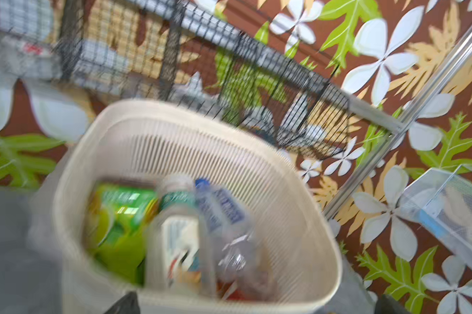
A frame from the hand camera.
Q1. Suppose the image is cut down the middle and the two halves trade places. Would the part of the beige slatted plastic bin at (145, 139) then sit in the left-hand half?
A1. no

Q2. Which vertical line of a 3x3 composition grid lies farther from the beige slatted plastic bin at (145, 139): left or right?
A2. right

